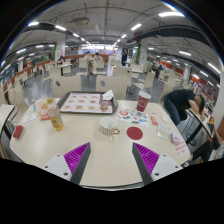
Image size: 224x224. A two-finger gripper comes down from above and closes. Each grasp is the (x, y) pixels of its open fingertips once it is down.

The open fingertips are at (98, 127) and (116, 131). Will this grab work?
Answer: Yes

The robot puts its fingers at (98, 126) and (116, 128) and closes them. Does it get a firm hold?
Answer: Yes

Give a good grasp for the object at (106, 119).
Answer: [[98, 125], [116, 128]]

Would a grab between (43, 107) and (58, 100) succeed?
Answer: Yes

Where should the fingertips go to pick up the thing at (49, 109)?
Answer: [[46, 106], [56, 101]]

